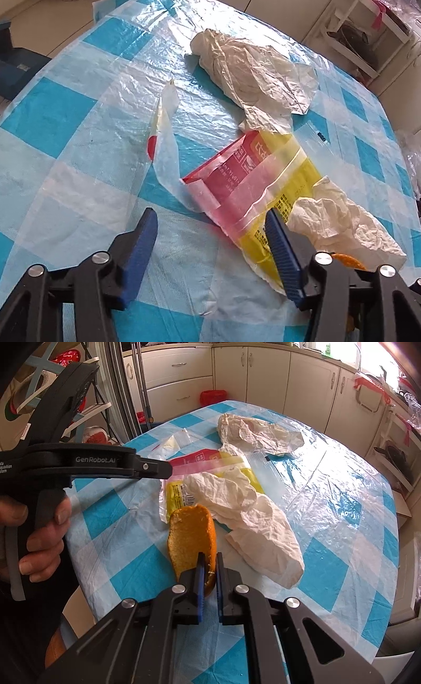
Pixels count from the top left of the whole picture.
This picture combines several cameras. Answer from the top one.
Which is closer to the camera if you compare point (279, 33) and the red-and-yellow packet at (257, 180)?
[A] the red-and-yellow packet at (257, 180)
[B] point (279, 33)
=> [A] the red-and-yellow packet at (257, 180)
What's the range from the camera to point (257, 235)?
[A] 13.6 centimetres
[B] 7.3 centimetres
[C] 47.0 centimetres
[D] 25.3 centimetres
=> [A] 13.6 centimetres
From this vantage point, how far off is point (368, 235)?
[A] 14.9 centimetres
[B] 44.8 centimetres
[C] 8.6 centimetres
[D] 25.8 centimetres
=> [A] 14.9 centimetres
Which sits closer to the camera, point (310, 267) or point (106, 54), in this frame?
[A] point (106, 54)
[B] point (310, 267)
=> [B] point (310, 267)
